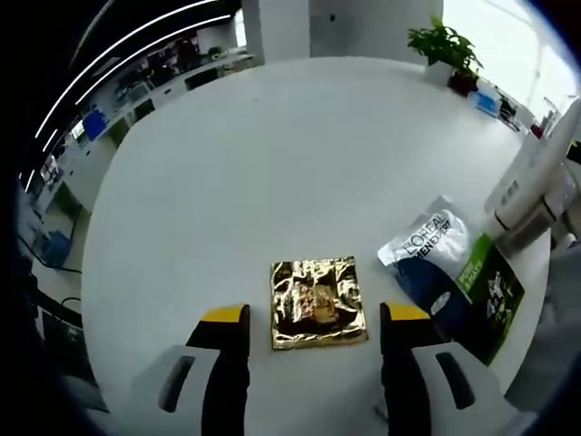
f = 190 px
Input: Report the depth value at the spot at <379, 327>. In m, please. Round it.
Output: Approximately 0.11m
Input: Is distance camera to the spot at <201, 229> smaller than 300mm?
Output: Yes
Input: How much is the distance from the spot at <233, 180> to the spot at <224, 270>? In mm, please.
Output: Approximately 103mm
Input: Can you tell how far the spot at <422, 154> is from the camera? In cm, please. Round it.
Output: Approximately 21cm
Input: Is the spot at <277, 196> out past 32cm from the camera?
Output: No
